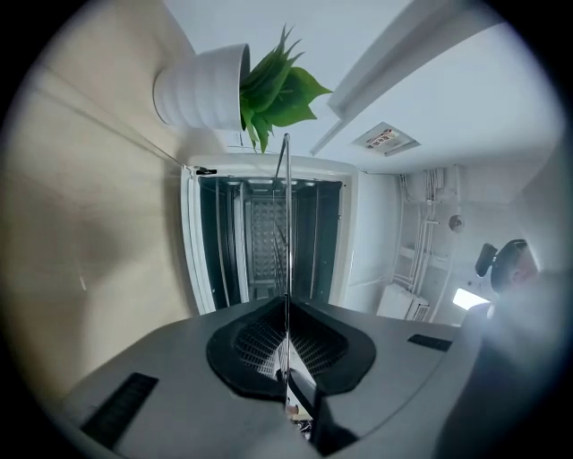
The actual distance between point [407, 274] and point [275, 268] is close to 2.42 m.
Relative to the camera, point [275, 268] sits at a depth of 0.46 m.
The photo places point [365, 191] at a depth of 1.75 m.
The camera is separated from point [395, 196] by 1.81 m.
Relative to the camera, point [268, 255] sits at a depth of 0.45 m.
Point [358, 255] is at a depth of 1.84 m.
